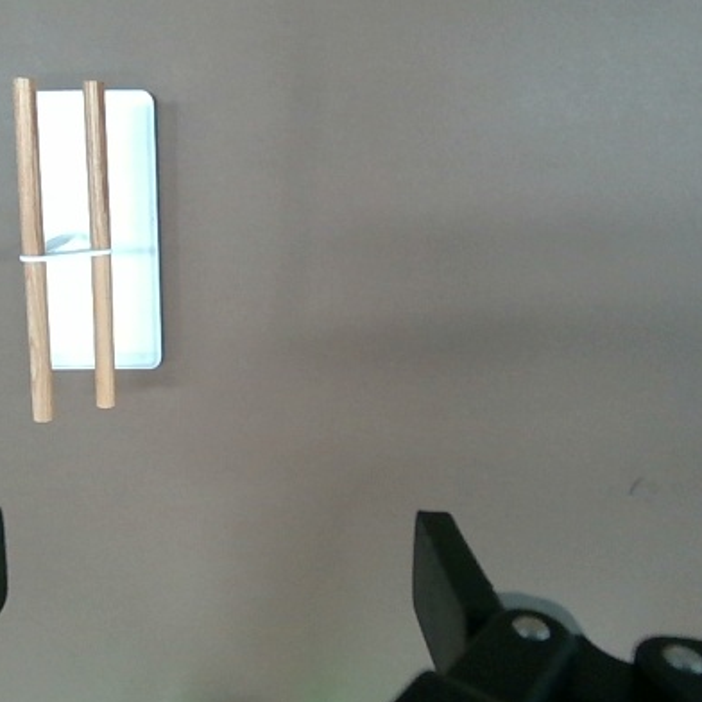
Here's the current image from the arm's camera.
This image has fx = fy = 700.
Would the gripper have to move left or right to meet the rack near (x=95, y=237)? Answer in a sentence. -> Measured against the claw, the rack near (x=95, y=237) lies left.
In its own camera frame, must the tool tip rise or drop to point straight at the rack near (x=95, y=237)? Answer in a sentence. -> In this camera frame, the fingers aim at the rack near (x=95, y=237) once they move up.
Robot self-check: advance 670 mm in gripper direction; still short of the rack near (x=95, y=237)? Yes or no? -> No.
